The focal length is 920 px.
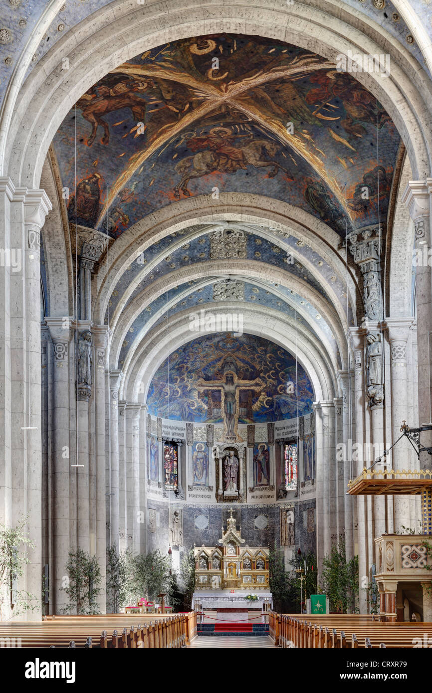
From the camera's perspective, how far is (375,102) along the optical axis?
18781 mm

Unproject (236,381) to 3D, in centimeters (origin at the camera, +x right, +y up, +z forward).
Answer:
(84, -146, 3800)

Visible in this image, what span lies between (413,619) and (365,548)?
23.6 feet

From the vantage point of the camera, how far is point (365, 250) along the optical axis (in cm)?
2212

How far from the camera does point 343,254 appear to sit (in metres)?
23.3

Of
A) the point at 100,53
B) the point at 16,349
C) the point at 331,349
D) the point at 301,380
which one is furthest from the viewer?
the point at 301,380

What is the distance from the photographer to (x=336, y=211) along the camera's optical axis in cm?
2298

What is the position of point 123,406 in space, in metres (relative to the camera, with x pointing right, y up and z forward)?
(-3.10, -2.00, 30.69)

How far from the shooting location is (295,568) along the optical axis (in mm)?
34750

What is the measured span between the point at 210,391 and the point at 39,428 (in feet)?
81.2

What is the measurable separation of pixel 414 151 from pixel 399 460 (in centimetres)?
765

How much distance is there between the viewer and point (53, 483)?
20141 millimetres

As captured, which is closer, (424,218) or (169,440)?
(424,218)

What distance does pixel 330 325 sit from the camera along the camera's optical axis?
27797mm

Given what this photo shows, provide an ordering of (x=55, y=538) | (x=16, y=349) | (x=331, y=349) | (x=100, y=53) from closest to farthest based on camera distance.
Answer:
(x=16, y=349)
(x=100, y=53)
(x=55, y=538)
(x=331, y=349)

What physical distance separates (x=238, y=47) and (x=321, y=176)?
14.3 ft

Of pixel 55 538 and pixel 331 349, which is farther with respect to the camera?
pixel 331 349

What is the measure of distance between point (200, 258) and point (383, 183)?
9.32 meters

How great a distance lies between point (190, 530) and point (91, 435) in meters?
15.8

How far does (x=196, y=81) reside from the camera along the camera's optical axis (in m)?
19.6

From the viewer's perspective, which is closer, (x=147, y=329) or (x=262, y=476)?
(x=147, y=329)

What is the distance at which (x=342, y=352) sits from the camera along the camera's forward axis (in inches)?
1085

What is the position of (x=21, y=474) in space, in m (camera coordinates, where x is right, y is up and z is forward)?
(-2.73, -1.80, 12.85)
